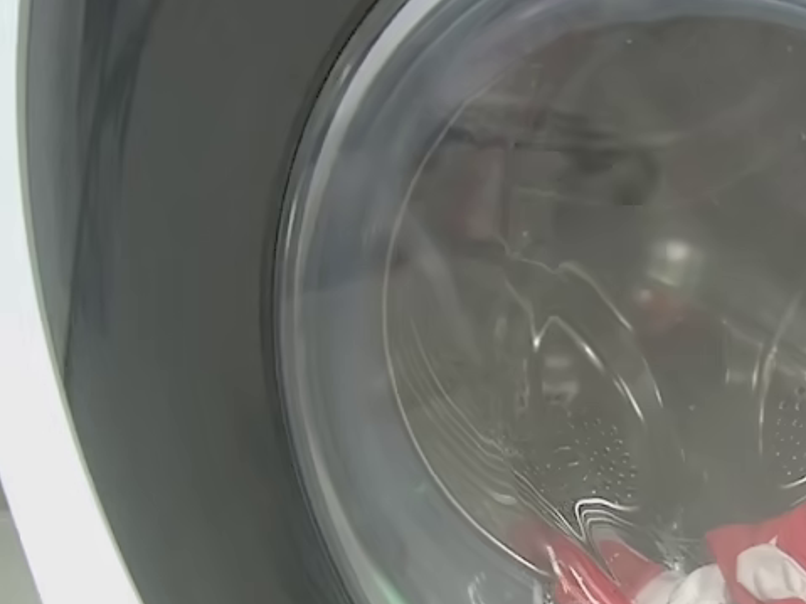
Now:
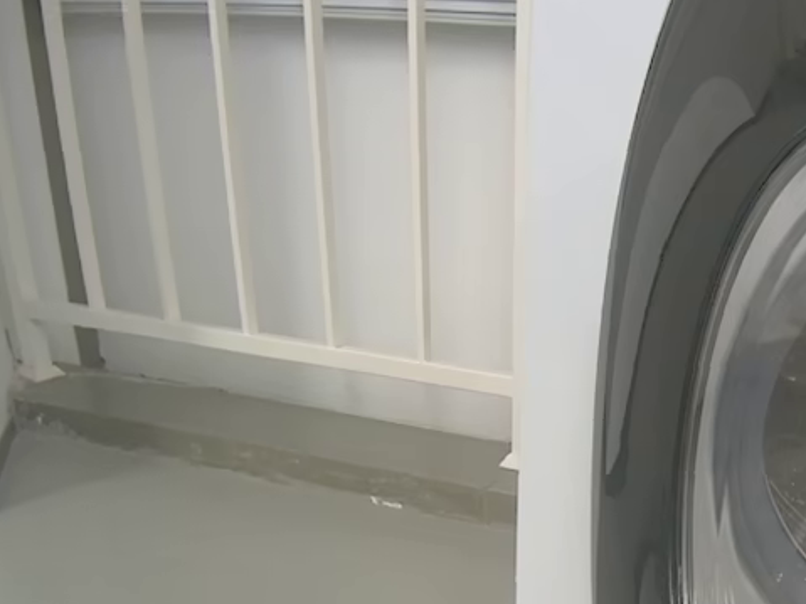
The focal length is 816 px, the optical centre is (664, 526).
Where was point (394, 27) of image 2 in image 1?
out of view
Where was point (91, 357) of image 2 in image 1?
out of view
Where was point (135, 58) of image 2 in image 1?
out of view
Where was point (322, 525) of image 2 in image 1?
out of view
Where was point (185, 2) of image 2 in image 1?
out of view
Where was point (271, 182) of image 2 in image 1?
out of view
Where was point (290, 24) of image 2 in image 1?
out of view
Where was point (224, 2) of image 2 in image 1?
out of view
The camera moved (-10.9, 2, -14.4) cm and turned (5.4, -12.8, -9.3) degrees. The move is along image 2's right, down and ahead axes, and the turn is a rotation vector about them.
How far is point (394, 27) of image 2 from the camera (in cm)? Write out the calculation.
Match in image 1: out of view, so can't triangulate
Depth by eye ≈ 124.0 cm
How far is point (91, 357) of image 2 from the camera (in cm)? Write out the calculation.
Match in image 1: out of view, so can't triangulate
Depth by eye ≈ 170.0 cm
